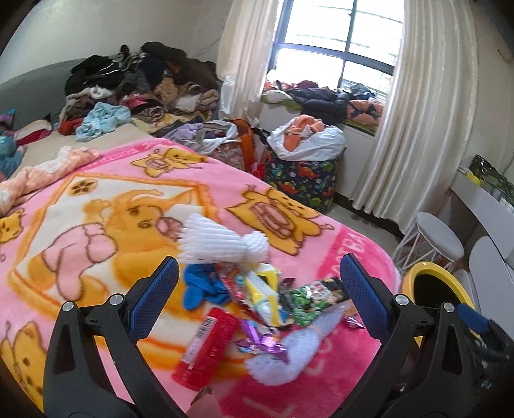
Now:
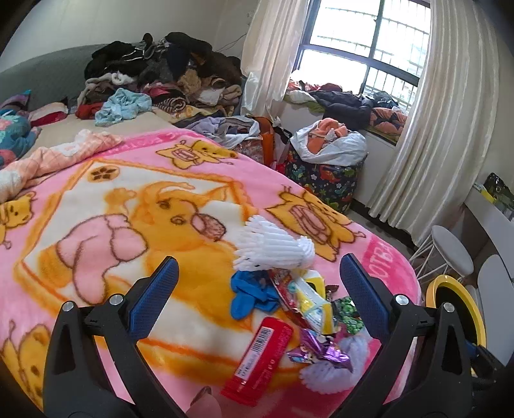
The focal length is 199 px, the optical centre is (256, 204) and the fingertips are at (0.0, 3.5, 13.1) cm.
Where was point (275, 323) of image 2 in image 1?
[220, 314]
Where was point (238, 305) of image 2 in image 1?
[188, 297]
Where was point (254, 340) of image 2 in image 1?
[199, 328]
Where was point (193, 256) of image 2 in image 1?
[157, 255]
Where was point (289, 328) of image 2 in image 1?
[233, 318]
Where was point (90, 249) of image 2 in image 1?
[70, 254]
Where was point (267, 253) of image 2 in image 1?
[203, 247]
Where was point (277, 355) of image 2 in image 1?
[220, 344]
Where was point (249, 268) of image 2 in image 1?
[194, 262]
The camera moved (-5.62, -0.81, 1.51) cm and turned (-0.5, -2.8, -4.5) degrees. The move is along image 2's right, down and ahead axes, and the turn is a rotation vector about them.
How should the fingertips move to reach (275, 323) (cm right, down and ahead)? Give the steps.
In image 1: (220, 314)
Lens distortion: too large to triangulate
Estimated depth ≈ 16.4 cm
Right of the camera ≈ 1.8 cm
Down from the camera ≈ 11.4 cm
From the fingertips = (right, down, depth) - fingertips = (1.8, 11.4, 16.4) - (0.0, 3.5, 13.1) = (1.8, 7.9, 3.3) cm
Between the fingers? no
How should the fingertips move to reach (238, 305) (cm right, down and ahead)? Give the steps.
In image 1: (188, 297)
Lens distortion: too large to triangulate
Estimated depth ≈ 18.7 cm
Right of the camera ≈ -1.9 cm
Down from the camera ≈ 10.6 cm
From the fingertips = (right, down, depth) - fingertips = (-1.9, 10.6, 18.7) - (0.0, 3.5, 13.1) = (-1.9, 7.1, 5.6) cm
Between the fingers? no
